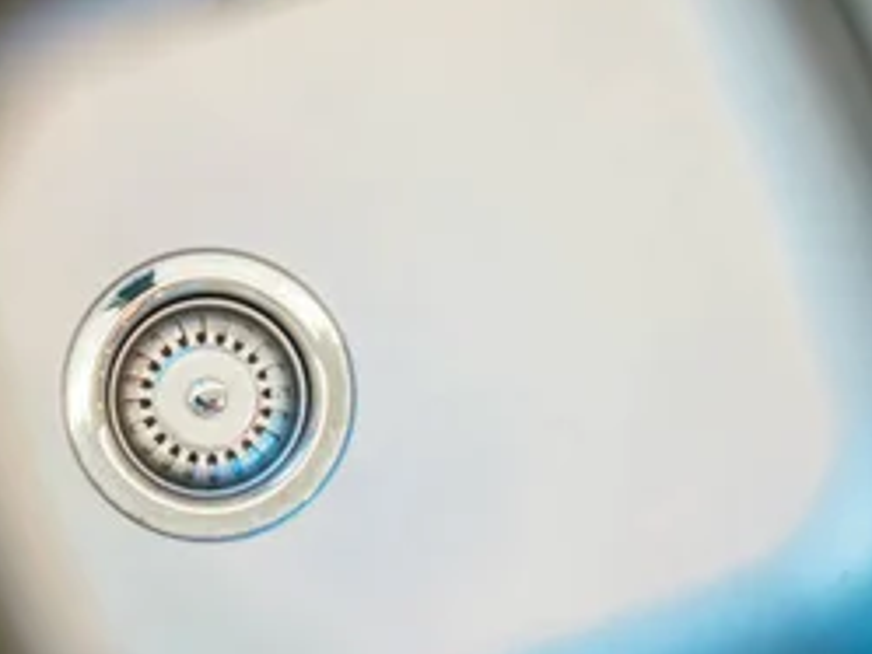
The width of the drain strainer at (208, 396) is 11.0 centimeters.
Measured point to point, the drain strainer at (208, 396) and the sink basin at (513, 302) are 12.2 centimeters apart.
The distance between the camera and the sink basin at (513, 302) comes out to 85.0 centimeters.
